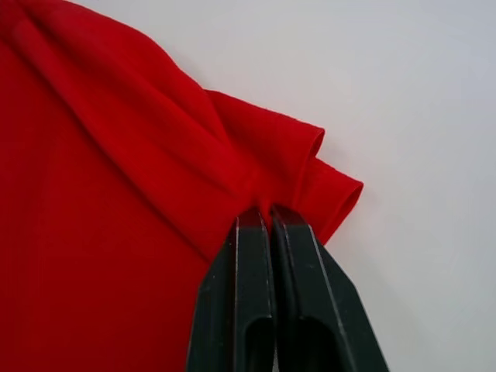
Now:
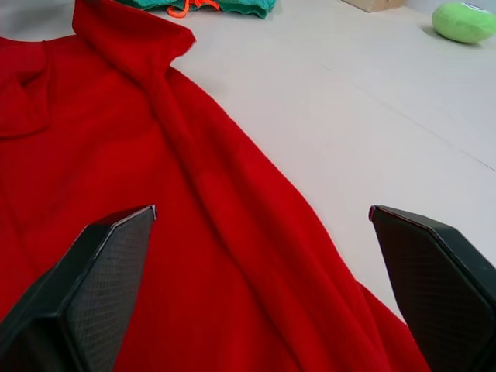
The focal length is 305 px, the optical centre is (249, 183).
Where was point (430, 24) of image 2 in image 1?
out of view
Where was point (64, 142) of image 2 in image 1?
out of view
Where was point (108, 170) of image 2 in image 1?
out of view
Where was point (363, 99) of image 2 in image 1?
out of view
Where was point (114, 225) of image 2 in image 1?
on the gripper
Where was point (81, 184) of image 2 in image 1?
out of view
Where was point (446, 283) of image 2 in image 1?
on the gripper
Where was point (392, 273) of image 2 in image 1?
on the gripper
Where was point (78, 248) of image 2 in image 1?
on the gripper
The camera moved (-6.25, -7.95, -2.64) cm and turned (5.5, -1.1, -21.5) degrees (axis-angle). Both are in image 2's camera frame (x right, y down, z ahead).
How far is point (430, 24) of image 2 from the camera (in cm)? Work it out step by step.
In image 1: out of view, so can't triangulate
Depth by eye ≈ 53.7 cm
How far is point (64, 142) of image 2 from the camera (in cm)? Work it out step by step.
In image 1: out of view, so can't triangulate
Depth by eye ≈ 21.0 cm
